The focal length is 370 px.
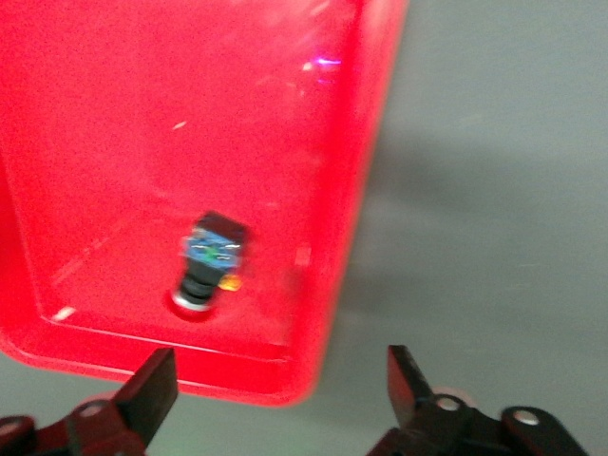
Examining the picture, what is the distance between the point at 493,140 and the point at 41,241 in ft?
1.086

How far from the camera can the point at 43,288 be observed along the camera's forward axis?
0.992ft

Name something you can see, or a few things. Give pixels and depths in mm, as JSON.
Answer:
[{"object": "red-capped button", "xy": [211, 261], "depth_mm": 244}]

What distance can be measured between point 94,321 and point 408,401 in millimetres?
293

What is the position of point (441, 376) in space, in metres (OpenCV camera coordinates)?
(0.116, 0.125, 0.315)

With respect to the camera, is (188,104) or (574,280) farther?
(574,280)

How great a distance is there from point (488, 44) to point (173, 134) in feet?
0.640

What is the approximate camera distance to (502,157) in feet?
0.753

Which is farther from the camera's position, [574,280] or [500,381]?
[500,381]

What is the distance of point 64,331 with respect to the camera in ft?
1.038

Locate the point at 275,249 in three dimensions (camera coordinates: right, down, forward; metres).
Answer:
(-0.023, 0.013, 0.270)

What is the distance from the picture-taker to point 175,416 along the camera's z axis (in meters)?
0.366

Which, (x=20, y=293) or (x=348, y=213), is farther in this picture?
(x=20, y=293)

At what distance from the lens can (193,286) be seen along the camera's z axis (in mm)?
255

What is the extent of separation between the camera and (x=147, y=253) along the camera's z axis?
28.0cm

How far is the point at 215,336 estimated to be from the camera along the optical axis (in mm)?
313

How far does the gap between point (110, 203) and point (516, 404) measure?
37.5 centimetres

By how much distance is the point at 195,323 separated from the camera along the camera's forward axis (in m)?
0.308
